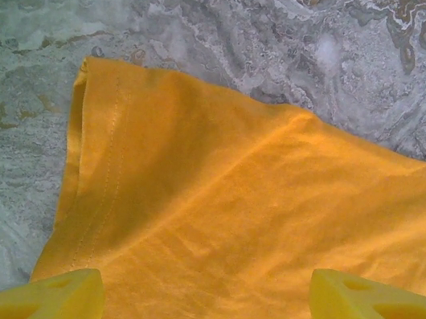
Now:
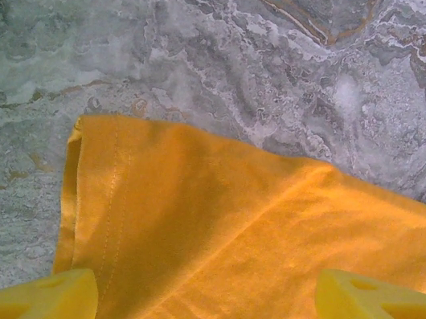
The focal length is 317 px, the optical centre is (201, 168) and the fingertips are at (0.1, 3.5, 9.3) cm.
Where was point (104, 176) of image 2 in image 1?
[106, 113]
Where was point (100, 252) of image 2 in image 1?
[102, 186]
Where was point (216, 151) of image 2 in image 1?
[207, 95]
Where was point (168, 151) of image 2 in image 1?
[164, 94]
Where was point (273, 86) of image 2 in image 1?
[260, 42]
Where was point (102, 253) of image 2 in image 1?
[104, 187]
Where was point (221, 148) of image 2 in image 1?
[212, 93]
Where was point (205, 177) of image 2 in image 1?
[197, 118]
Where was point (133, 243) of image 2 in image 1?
[132, 176]
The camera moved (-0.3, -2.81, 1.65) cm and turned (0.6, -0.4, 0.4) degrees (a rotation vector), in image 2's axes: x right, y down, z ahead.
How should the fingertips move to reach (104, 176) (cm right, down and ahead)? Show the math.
Match in image 1: (106, 113)
Lens distortion: small
Without the rotation = (106, 113) rotated by (-0.6, 0.4, -0.4) degrees = (108, 117)
Parallax in y = 117 - 176 = -59 px
Pixels from centre = 117 - 168 = -51 px
Depth = (focal length · move down - pixels from centre · move ahead) / parallax = (317 · (-2.81) - (-51) · 1.65) / (-59) = (-890.77 - (-84.15)) / (-59) = -806.62 / (-59) = 13.7 cm
Right of the camera = (x - centre x) · depth / focal length = (104 - 201) · 13.7 / 317 = -4.2 cm
Down from the camera = (y - centre y) · depth / focal length = (176 - 168) · 13.7 / 317 = 0.3 cm
From the fingertips = (right, down, depth) - fingertips = (-4.2, 0.3, 13.7) - (0.1, 3.5, 9.3) = (-4.3, -3.2, 4.4) cm
Would closing now pinch that exact spot? no
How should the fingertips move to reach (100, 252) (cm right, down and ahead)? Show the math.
Match in image 1: (102, 186)
Lens distortion: small
Without the rotation = (102, 186) rotated by (-0.6, 0.4, -0.4) degrees = (104, 190)
Parallax in y = 190 - 252 = -62 px
Pixels from centre = 190 - 168 = 22 px
Depth = (focal length · move down - pixels from centre · move ahead) / parallax = (317 · (-2.81) - 22 · 1.65) / (-62) = (-890.77 - 36.3) / (-62) = -927.07 / (-62) = 15.0 cm
Right of the camera = (x - centre x) · depth / focal length = (100 - 201) · 15.0 / 317 = -4.8 cm
Down from the camera = (y - centre y) · depth / focal length = (252 - 168) · 15.0 / 317 = 4.0 cm
From the fingertips = (right, down, depth) - fingertips = (-4.8, 4.0, 15.0) - (0.1, 3.5, 9.3) = (-4.9, 0.5, 5.7) cm
Would closing now pinch that exact spot? no
